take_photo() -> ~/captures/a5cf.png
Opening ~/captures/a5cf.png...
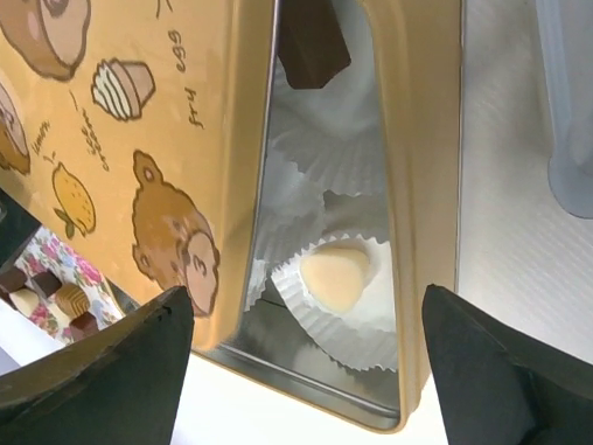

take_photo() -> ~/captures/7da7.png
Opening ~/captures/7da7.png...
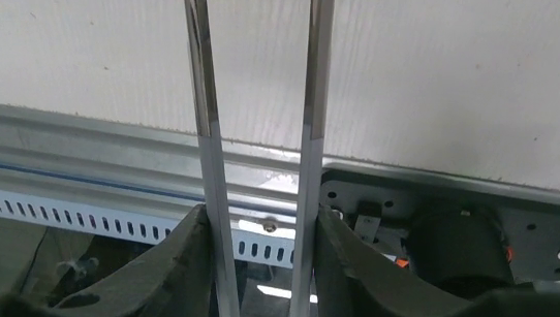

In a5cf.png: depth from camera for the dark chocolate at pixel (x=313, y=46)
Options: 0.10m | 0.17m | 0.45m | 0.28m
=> 0.17m
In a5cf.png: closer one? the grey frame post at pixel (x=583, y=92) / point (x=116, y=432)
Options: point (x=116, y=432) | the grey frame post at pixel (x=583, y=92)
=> point (x=116, y=432)
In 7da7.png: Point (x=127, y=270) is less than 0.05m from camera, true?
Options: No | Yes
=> No
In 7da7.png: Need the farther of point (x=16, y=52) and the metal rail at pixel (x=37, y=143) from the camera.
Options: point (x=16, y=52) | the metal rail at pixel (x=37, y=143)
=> the metal rail at pixel (x=37, y=143)
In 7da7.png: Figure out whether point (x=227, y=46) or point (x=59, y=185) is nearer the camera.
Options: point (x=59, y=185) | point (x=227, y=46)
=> point (x=227, y=46)
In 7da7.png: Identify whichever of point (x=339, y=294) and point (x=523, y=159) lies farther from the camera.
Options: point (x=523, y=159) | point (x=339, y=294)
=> point (x=523, y=159)
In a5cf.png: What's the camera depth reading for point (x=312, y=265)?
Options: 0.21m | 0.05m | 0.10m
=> 0.21m
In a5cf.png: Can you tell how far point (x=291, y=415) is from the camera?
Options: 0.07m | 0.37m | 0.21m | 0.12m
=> 0.37m
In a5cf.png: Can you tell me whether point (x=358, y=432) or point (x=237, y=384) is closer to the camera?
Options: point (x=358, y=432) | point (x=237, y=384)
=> point (x=358, y=432)
